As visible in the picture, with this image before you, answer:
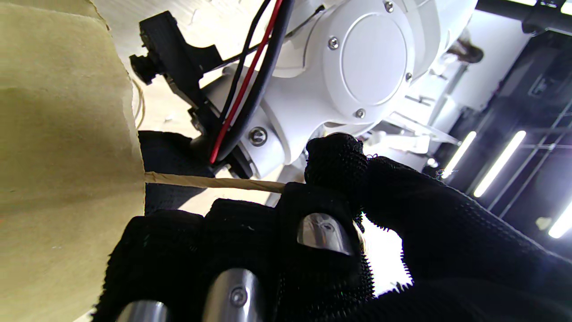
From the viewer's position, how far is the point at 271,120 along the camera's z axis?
14.6cm

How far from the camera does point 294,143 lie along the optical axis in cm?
15.4

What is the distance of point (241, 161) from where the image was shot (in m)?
0.151

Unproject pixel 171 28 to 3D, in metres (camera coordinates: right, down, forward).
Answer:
(-0.059, -0.074, 0.134)

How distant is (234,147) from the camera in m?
0.148

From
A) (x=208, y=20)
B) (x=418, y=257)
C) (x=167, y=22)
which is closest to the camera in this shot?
(x=418, y=257)

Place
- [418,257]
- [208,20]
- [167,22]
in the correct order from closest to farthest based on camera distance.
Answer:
[418,257] < [167,22] < [208,20]

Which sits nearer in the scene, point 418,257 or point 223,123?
point 418,257

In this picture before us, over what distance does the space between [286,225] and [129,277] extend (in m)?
0.038

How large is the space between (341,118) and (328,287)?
0.121m

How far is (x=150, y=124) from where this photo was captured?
0.959ft

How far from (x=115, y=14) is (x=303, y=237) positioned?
25.9 centimetres

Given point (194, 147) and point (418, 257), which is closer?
point (418, 257)

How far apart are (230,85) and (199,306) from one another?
4.83 inches

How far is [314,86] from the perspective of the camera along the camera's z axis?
14.5 cm

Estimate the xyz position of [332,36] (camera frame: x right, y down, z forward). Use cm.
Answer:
(3.0, -7.0, 13.5)

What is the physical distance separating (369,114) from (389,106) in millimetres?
17

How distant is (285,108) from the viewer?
14.5cm

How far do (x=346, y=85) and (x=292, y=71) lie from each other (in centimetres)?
3.4

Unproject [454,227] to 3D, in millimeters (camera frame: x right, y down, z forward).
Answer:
(45, 16, 61)

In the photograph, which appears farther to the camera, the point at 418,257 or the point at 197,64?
the point at 197,64

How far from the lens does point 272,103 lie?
0.143 m

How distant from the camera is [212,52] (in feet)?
0.502
